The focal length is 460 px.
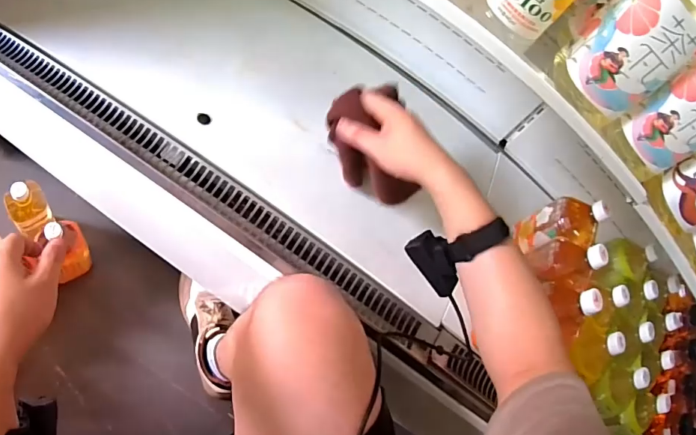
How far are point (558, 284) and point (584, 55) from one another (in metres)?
0.36

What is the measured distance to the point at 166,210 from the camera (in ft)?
2.64

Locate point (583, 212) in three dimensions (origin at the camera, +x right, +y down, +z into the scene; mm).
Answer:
(406, -12, 707)

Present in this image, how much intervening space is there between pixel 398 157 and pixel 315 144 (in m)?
0.25

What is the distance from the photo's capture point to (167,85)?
2.135 feet

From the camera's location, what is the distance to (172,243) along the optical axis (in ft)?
2.67

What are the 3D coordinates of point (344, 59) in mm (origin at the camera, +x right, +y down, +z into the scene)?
(6, -289, 822)

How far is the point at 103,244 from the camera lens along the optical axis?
0.85 meters

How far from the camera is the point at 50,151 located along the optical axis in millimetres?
772

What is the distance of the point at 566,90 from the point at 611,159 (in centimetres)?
7.8

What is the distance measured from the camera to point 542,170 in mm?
916

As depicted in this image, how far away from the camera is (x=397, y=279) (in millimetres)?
682

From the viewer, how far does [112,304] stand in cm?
81.3

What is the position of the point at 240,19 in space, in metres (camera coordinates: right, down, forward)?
(-0.175, -0.362, 0.767)

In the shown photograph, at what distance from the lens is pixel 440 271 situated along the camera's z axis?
19.28 inches

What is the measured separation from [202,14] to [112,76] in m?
0.22
